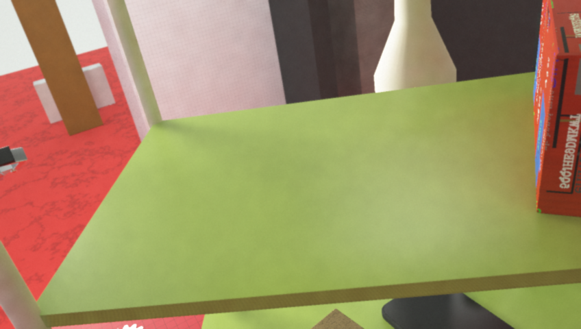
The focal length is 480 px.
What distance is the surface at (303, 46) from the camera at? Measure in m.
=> 1.889 meters
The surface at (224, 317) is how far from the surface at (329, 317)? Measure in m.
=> 0.175 meters
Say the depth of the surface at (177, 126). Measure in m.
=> 0.384 meters
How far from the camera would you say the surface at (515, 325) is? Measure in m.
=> 0.405 meters
